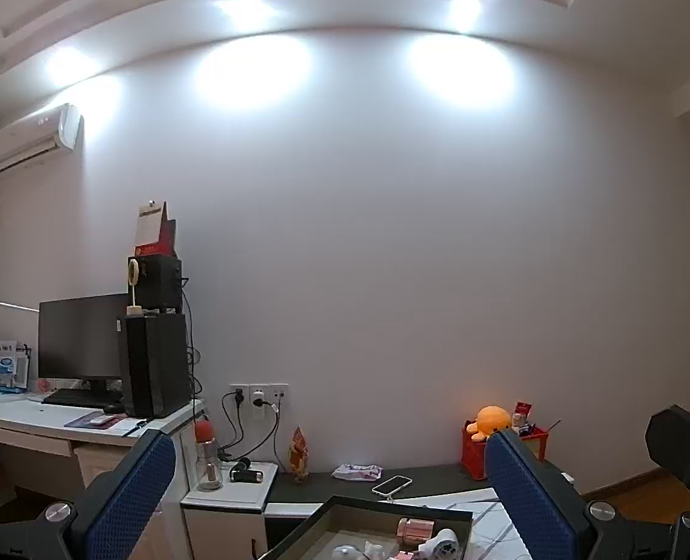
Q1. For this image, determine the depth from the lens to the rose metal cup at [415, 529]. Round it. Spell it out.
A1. Forty-five centimetres.

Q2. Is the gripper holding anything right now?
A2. No, its jaws are open and nothing is held between them.

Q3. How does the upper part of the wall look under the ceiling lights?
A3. Overexposed, with bright white patches

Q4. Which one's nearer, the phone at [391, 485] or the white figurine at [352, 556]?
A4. The white figurine.

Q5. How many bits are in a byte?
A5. Eight bits

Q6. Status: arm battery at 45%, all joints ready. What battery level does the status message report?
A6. 45%

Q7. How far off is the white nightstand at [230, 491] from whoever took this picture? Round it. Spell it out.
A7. One hundred fourteen centimetres.

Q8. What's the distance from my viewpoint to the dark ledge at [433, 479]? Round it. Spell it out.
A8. One hundred thirty centimetres.

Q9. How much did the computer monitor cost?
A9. Can't tell from the photo

